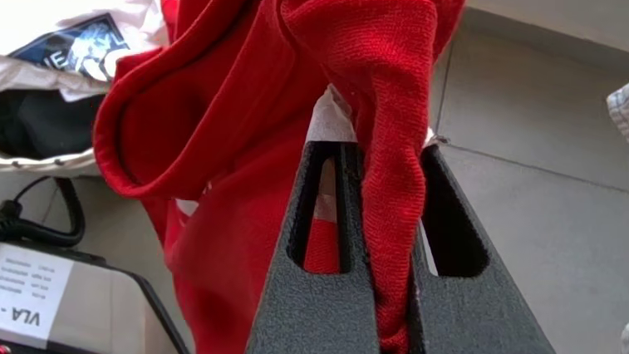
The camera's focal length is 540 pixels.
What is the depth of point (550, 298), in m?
0.940
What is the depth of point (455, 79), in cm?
102.9
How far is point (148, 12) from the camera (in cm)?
63.7
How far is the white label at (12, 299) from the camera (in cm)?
58.7
